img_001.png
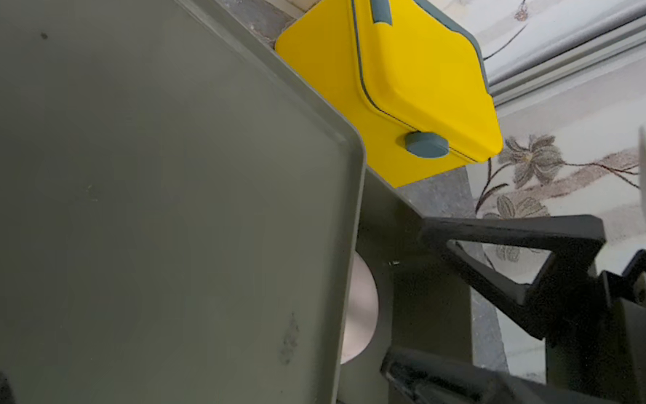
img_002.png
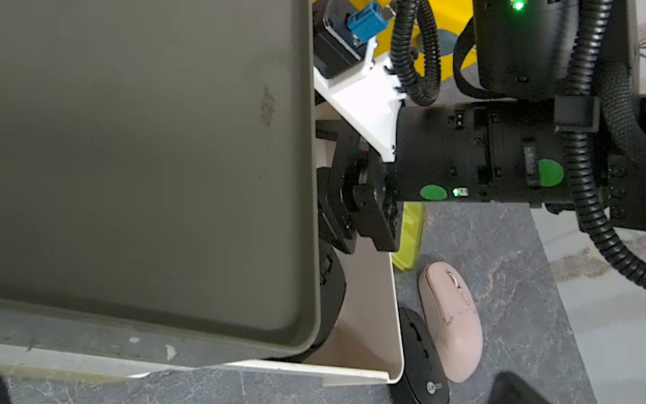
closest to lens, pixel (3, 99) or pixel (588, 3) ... pixel (3, 99)
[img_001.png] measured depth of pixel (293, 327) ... 7.7 inches
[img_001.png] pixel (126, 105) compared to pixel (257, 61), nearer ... pixel (126, 105)
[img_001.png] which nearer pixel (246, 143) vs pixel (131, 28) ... pixel (131, 28)
